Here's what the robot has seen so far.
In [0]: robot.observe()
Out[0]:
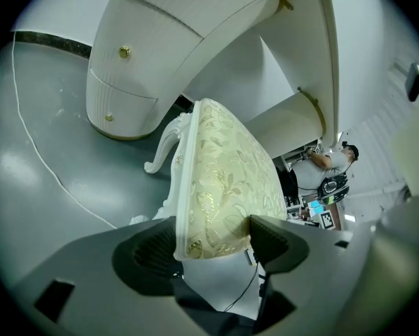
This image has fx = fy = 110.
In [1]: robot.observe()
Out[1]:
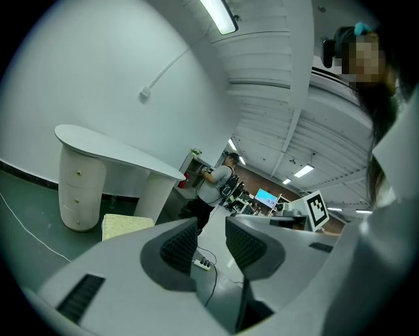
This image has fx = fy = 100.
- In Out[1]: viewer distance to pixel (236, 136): 3799 millimetres
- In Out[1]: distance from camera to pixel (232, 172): 1573 millimetres
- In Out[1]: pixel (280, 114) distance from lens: 1558 millimetres
